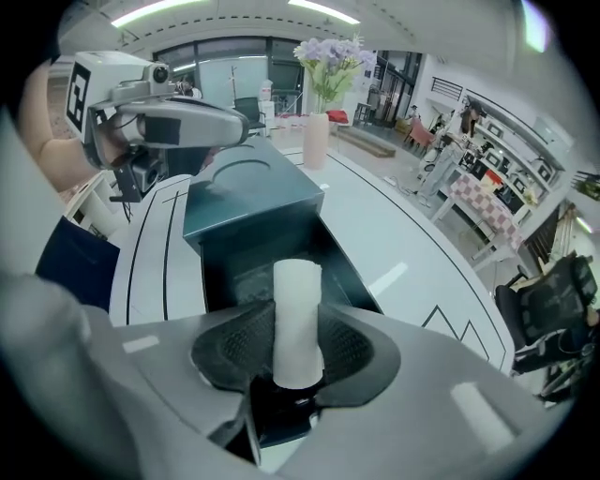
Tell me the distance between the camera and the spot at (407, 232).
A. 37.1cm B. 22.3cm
B
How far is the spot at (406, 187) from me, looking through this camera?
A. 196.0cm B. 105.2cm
A
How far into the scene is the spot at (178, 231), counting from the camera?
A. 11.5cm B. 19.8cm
B
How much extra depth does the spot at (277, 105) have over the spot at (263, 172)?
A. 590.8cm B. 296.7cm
B
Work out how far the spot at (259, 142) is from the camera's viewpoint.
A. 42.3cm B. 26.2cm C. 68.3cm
B
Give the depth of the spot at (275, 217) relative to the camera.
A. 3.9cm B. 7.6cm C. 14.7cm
C
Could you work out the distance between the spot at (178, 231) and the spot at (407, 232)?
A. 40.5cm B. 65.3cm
A
